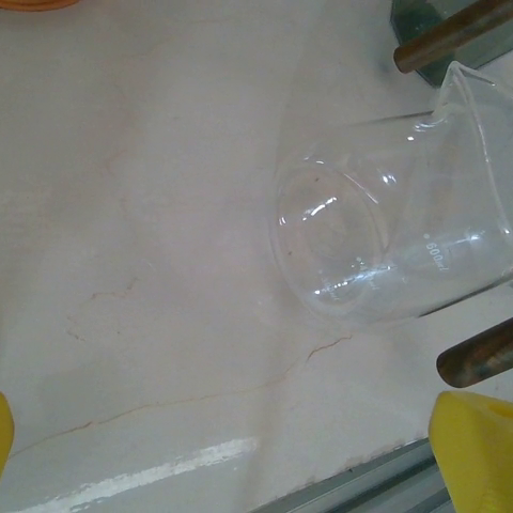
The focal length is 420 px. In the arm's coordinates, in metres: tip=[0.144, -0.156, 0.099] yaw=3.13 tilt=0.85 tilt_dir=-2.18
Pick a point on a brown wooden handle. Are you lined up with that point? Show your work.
Brown wooden handle: pixel (507, 346)
Where the gripper would land if it went straight down: (101, 385)
Offset right in the image ~ 0.164 m
Offset up in the image ~ 0.013 m
Image right, in the arm's axes = (cos(yaw), sin(yaw)) = (cos(3.13), sin(3.13)) = (-1.000, 0.012)
Image up, in the arm's axes = (-sin(yaw), cos(yaw)) = (-0.012, -1.000)
Move = offset right * image right + offset up * image up = 0.164 * (-1.000, 0.012) + 0.013 * (-0.012, -1.000) = (-0.164, -0.011) m
Target = tip + move = (0.144, -0.156) + (-0.164, -0.011) = (-0.020, -0.167) m
Distance to move = sqrt((-0.164)**2 + (-0.011)**2) = 0.164 m
Lined up (within 0.02 m)? 0.164 >= 0.02, so no
